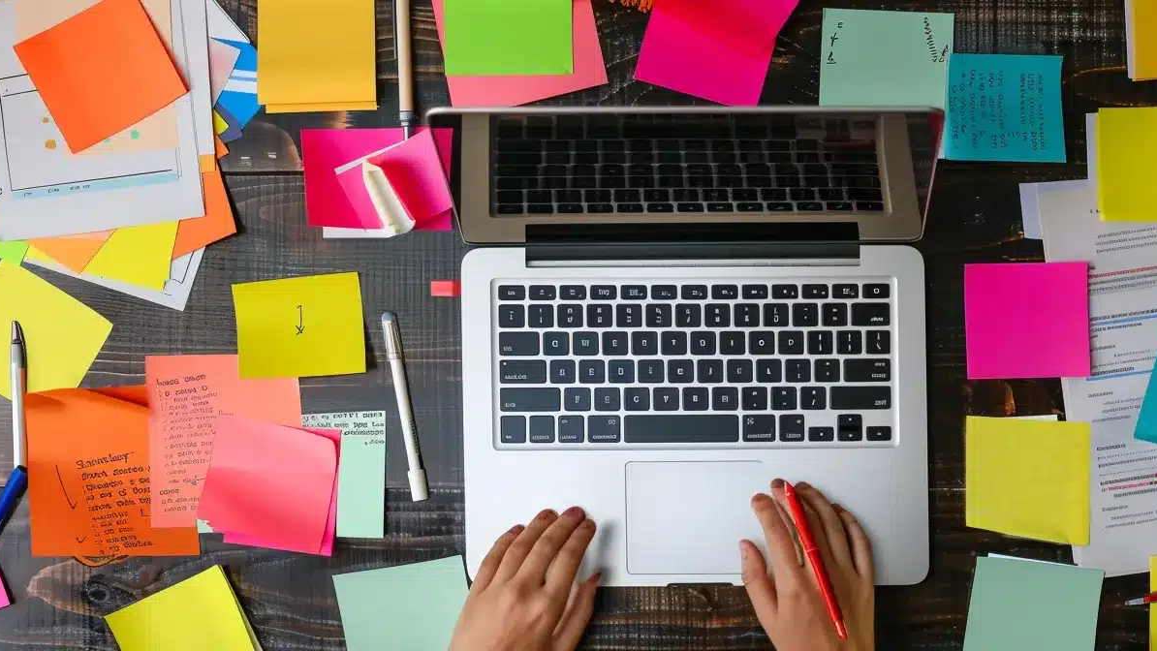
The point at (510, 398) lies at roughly 78.3 centimetres from the camera.
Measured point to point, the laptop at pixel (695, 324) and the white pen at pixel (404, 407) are 21.1 centimetres apart.
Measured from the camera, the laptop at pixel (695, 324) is 78.5 centimetres away.
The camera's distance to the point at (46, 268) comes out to 81.2 centimetres.
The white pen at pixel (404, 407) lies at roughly 79.9 centimetres from the camera.
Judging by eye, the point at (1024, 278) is 80.0 centimetres from the camera.
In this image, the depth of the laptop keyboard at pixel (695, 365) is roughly 78.4 centimetres.
